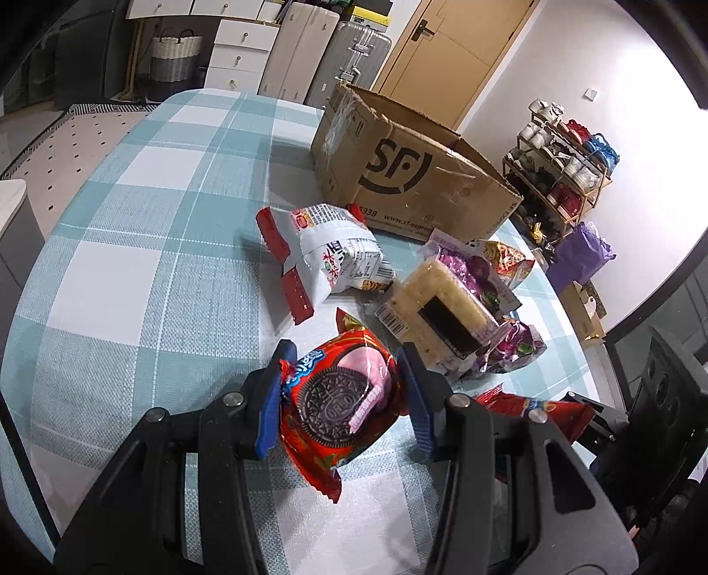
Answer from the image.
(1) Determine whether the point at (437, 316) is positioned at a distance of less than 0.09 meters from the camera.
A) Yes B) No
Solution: B
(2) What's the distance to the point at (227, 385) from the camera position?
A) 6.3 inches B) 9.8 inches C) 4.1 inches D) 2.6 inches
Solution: A
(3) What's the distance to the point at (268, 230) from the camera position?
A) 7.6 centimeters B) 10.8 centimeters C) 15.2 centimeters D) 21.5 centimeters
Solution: D
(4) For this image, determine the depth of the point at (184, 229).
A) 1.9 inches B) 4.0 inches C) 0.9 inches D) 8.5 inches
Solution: D
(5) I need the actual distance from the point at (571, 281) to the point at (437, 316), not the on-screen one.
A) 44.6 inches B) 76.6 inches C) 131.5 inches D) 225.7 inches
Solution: B
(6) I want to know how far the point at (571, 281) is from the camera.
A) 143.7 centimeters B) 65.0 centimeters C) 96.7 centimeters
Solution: A
